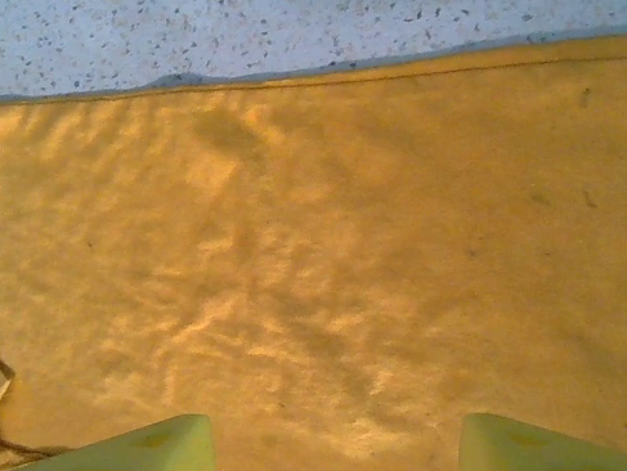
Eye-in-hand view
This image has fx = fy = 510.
Pixel column 26, row 305 lies at roughly 28.4 cm from the camera.
The z-distance from the camera to pixel column 447, row 387 is 20.3 cm.
Seen from the camera, pixel column 411, row 367 lies at a depth of 20.7 cm.
Comparing how far pixel column 541, row 135 and pixel column 12, row 169 are from the camera, the nearer is pixel column 541, row 135.
Between pixel column 273, row 98 and pixel column 594, row 28, the one lying at greater depth is pixel column 273, row 98.
Pixel column 447, row 387 lies at a distance from pixel column 26, row 305 of about 23.1 cm.
The actual distance between pixel column 273, row 98 and pixel column 411, row 367 is close to 12.4 cm.
